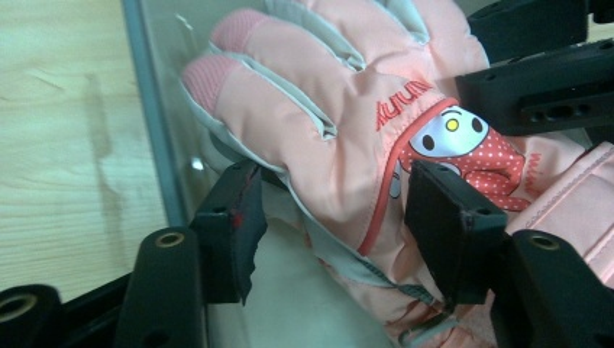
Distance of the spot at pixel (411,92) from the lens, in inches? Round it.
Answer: 4 in
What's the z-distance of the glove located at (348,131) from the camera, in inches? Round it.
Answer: 4 in
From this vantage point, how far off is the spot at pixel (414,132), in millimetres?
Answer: 97 mm
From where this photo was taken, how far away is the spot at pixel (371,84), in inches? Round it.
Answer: 4 in
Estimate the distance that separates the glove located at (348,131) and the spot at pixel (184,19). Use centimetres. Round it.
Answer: 13 cm
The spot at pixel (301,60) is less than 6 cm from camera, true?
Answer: no
